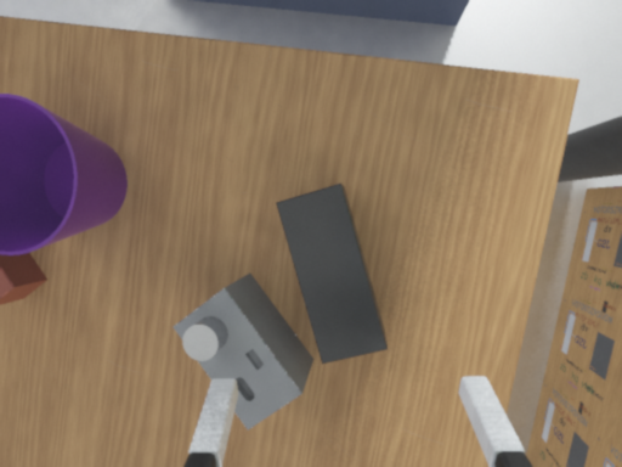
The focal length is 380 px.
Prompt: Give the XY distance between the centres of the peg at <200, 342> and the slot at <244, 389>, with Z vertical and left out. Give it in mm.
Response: Around 38 millimetres

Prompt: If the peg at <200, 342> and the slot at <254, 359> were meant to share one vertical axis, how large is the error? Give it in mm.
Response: Around 30 millimetres

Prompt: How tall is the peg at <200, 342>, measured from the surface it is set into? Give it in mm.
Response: Around 16 millimetres

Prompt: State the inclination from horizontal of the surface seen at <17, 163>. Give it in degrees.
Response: Around 79 deg

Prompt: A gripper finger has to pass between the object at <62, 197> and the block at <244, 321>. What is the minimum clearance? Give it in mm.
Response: Around 85 millimetres

